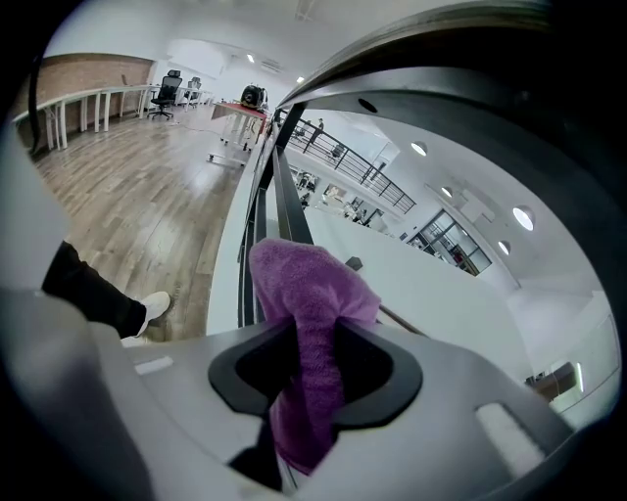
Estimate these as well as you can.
(1) what depth is point (377, 280) at
Solution: About 162.3cm
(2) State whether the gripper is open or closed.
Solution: Closed on something
(3) Looking at this photo, what's the depth of the cloth at pixel (308, 324)?
Solution: About 9.0cm
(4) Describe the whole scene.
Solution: A gripper holds a purple cloth beside a black metal railing in a bright, white-walled indoor space. On the left is a wood-look floor with long tables, office chairs and a person's leg in dark trousers and a white shoe. On the right, past the railing, is an open area with ceiling lights, another railing and a glazed section.
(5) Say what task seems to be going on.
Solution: The gripper seems to be wiping a black railing with a purple cloth.
